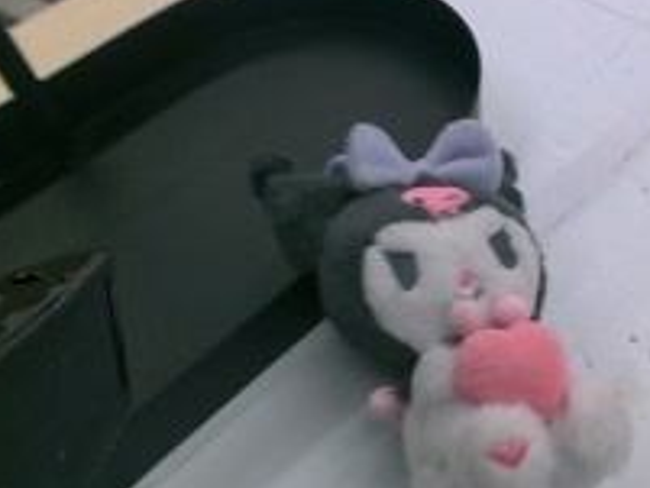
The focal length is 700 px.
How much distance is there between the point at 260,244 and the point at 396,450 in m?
0.09

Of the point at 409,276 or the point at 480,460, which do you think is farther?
the point at 409,276

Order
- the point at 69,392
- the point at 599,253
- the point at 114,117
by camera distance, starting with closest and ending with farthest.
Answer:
the point at 69,392
the point at 599,253
the point at 114,117

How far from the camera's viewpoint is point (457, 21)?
277 mm

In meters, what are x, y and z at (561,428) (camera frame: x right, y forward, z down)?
(0.054, 0.156, 0.042)

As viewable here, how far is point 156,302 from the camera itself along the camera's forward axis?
25.6cm

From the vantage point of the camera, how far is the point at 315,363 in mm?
231

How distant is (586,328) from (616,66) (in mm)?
130

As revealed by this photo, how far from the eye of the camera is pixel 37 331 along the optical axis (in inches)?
2.86

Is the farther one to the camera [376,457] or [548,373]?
[376,457]

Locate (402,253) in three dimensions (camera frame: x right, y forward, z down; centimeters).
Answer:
(2.1, 18.5, 0.3)

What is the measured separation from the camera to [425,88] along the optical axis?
298 mm

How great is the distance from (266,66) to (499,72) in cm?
10.5

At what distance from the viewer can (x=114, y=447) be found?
0.20 meters

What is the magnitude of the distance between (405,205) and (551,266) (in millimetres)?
72

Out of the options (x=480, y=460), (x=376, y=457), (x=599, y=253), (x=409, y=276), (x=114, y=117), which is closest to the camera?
(x=480, y=460)

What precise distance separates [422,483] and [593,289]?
98 millimetres

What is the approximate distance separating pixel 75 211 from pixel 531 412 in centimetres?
20.4

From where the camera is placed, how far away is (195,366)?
205 mm

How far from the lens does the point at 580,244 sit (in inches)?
9.40

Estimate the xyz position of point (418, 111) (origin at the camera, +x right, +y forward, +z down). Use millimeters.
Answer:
(40, 290, -55)

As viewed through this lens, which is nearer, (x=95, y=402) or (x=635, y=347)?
(x=95, y=402)

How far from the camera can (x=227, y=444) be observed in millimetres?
220
